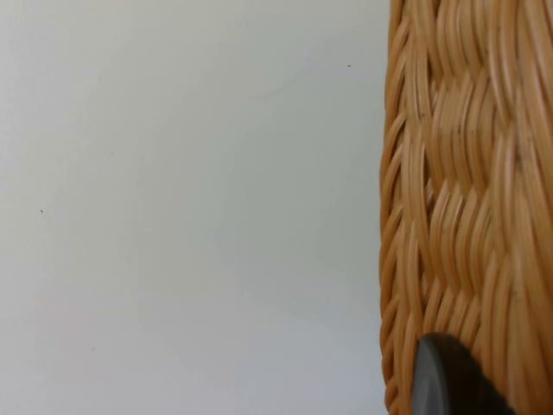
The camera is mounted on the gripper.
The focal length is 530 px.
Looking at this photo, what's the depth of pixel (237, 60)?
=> About 10.5 in
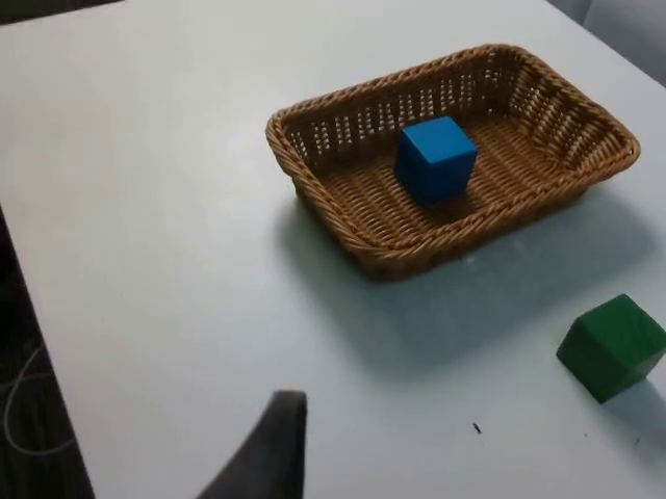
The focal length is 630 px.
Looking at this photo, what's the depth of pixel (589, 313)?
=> About 18.1 in
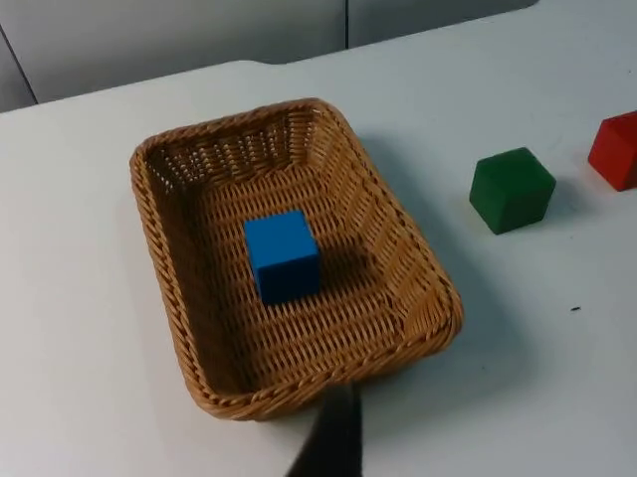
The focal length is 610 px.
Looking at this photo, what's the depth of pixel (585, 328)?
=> About 19.3 in
